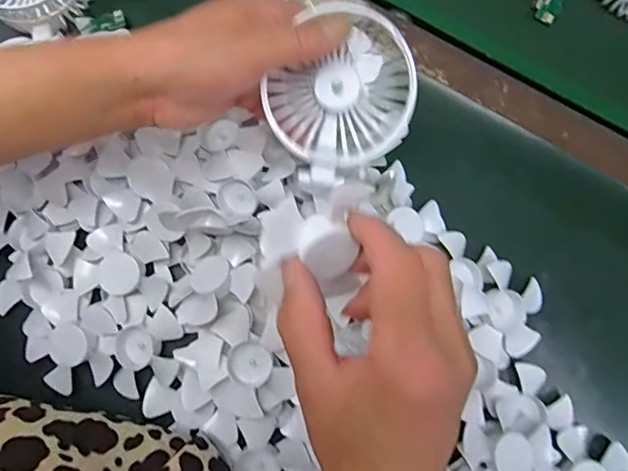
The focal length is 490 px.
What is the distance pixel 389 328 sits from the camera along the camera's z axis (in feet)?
0.633

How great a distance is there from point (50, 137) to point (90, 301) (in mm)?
146

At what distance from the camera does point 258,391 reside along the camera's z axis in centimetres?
36.1

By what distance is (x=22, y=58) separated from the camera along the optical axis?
255 mm

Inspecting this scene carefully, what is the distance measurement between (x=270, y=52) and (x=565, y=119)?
28.8cm

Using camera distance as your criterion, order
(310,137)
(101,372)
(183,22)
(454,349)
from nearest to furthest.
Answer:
1. (454,349)
2. (183,22)
3. (310,137)
4. (101,372)

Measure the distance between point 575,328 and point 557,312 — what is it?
0.019 m

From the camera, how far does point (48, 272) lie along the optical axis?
381mm

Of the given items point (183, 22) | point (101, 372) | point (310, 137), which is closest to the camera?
point (183, 22)

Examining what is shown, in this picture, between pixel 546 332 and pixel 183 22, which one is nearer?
pixel 183 22

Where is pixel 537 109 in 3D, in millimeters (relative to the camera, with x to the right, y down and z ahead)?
(191, -108, 416)

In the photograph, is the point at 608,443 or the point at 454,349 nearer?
the point at 454,349

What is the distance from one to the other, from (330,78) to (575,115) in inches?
9.81

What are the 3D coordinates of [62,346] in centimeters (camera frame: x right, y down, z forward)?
(-18.9, 8.2, 37.2)

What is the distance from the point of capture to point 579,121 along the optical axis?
0.419m

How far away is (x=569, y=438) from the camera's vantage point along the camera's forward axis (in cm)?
37.9

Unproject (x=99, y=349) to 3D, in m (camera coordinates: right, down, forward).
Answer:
(-0.162, 0.085, 0.374)

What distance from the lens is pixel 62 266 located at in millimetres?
379

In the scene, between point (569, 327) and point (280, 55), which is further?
point (569, 327)

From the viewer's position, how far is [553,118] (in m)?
0.415

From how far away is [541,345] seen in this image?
1.274 feet

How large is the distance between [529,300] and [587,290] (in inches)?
2.09

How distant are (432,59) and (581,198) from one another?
166 mm
